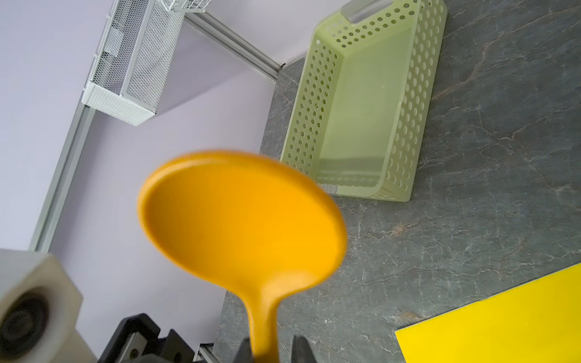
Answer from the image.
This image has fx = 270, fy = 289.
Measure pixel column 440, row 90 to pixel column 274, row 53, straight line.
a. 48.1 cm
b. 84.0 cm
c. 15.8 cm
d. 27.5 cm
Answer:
a.
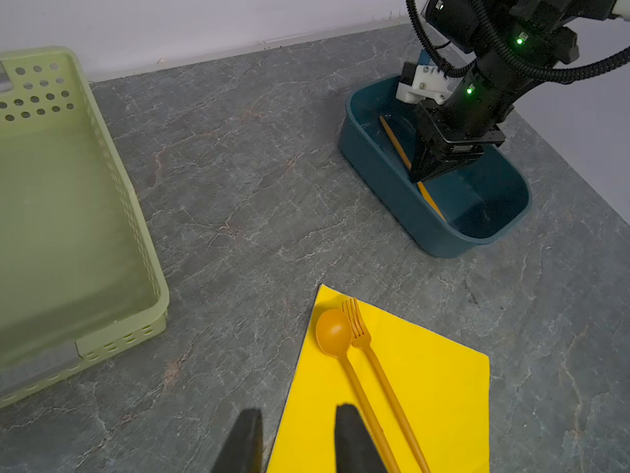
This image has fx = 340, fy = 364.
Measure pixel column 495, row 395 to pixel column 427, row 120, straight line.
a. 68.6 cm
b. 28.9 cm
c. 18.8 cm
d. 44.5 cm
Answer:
b.
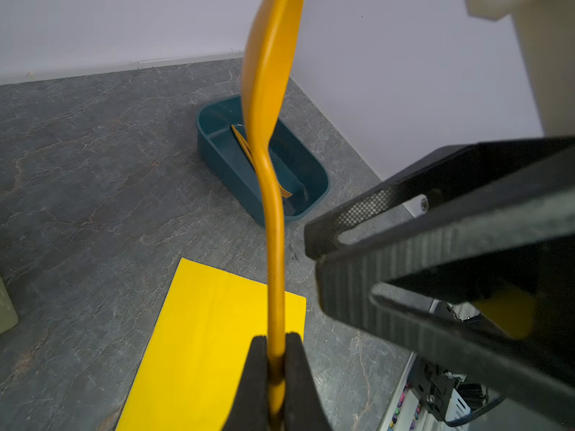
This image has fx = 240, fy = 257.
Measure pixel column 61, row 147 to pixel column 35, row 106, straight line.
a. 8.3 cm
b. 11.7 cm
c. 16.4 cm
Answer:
a.
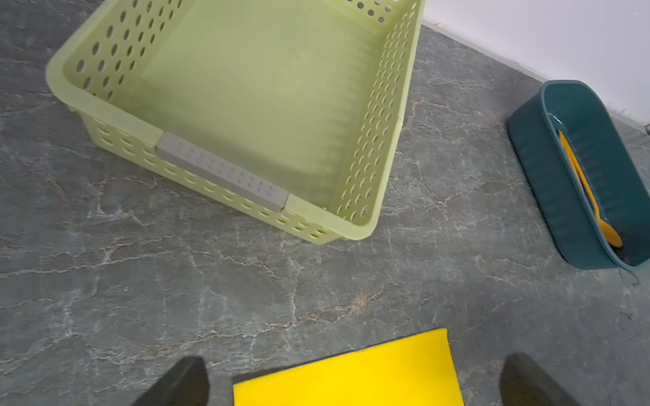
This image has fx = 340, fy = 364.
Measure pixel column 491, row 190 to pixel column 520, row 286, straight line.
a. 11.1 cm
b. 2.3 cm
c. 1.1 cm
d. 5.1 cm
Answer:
a.
